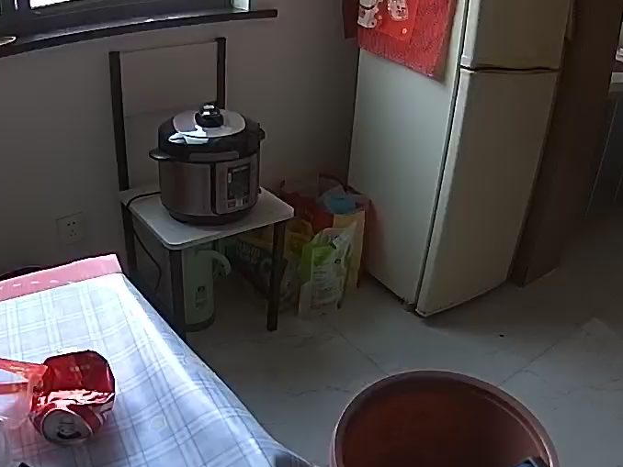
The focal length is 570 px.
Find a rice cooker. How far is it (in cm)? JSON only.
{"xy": [208, 153], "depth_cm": 134.1}
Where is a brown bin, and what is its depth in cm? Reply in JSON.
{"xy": [427, 447], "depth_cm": 70.1}
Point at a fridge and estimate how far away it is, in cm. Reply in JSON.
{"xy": [447, 153], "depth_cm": 152.5}
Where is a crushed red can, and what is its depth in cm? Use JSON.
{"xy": [75, 394], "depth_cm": 54.4}
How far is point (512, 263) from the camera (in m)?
2.039
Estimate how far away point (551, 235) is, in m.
1.999
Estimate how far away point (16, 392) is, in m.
0.508
